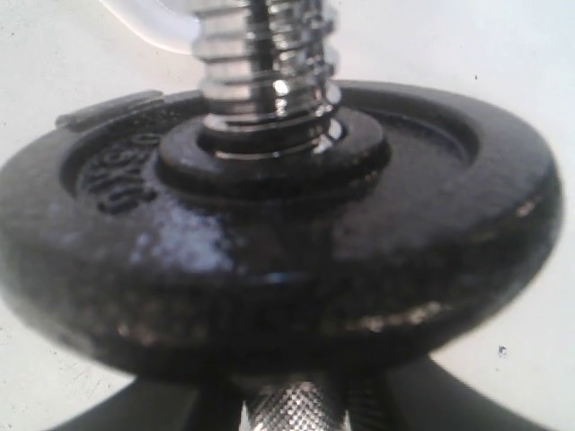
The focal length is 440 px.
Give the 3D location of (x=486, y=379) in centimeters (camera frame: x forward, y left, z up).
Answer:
(22.0, -9.9, -9.0)

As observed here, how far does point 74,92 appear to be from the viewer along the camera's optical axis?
20.1 centimetres

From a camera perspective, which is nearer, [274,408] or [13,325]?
[274,408]

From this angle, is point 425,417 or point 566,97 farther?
point 566,97

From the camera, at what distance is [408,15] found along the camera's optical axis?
0.229 m

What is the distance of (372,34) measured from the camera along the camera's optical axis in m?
0.226

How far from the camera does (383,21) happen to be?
0.745 feet

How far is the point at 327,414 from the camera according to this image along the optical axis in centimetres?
9.0

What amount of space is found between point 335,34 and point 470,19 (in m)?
0.074

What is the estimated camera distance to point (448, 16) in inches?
9.17

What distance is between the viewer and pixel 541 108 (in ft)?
0.778

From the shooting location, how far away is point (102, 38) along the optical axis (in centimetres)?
20.4

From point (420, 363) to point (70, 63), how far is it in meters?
0.195

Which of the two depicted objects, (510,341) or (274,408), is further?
(510,341)

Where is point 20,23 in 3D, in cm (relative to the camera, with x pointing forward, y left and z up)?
(19.9, 11.8, 7.6)

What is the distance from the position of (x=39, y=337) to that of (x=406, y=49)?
0.212 metres

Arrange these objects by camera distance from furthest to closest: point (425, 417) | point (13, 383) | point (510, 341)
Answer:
point (510, 341) > point (13, 383) > point (425, 417)

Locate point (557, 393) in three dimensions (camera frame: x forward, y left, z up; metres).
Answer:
(0.224, -0.137, -0.100)

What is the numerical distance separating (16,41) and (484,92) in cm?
22.6

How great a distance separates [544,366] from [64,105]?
26.2 cm

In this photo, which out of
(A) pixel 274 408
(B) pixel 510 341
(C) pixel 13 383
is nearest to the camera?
(A) pixel 274 408

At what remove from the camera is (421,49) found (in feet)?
0.752

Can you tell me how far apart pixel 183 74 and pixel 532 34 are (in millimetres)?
185
